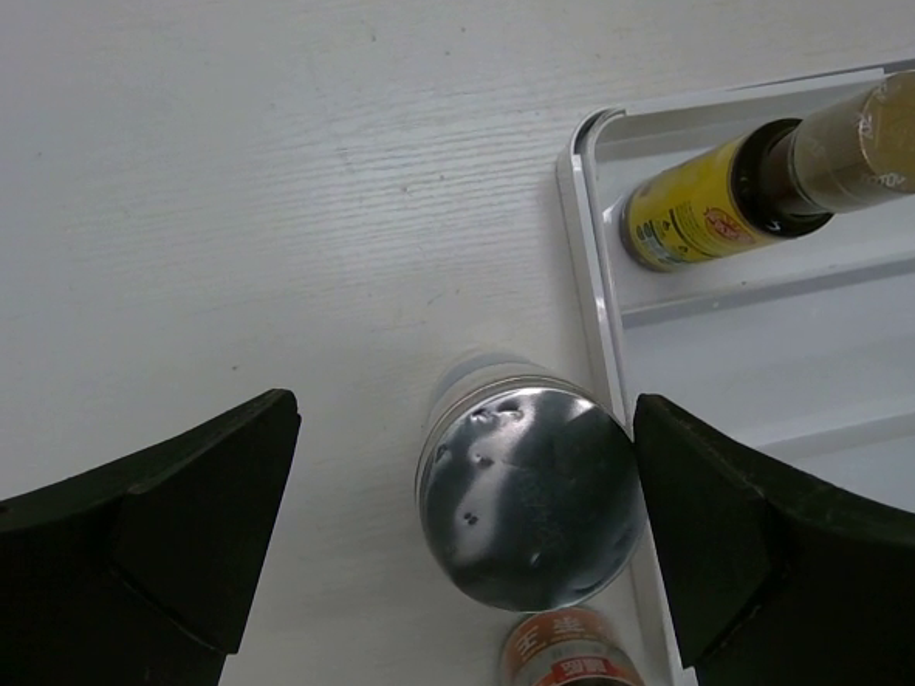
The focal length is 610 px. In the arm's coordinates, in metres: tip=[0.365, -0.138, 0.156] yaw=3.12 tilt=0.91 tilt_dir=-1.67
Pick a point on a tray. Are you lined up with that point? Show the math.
Tray: at (833, 347)
Where the gripper would land if lowered vertically: (461, 407)
Gap right in the picture: about 0.193 m
Gap up in the picture: about 0.015 m
Picture right, in the arm's axes = (cos(yaw), sin(yaw)) = (cos(3.12), sin(3.12)) = (-1.000, 0.022)
Picture up, in the arm's axes = (-sin(yaw), cos(yaw)) = (-0.022, -1.000)
Move = gap right * picture right + gap up * picture up = 0.193 * (-1.000, 0.022) + 0.015 * (-0.022, -1.000) = (-0.193, -0.011) m
Goal = tip + move = (0.365, -0.138) + (-0.193, -0.011) = (0.172, -0.149) m
Length of the move = sqrt((-0.193)^2 + (-0.011)^2) = 0.193 m
Lined up (within 0.02 m)? 0.193 >= 0.02, so no
